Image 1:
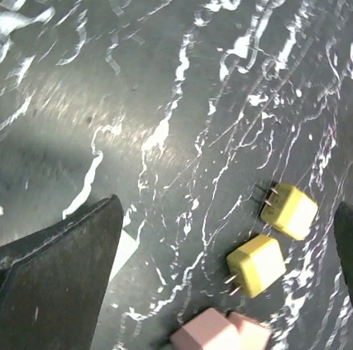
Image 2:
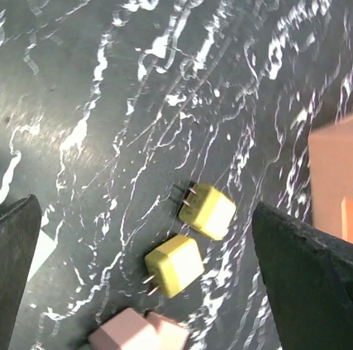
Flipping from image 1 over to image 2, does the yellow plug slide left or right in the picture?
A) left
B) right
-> A) left
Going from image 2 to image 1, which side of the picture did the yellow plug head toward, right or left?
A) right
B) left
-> A) right
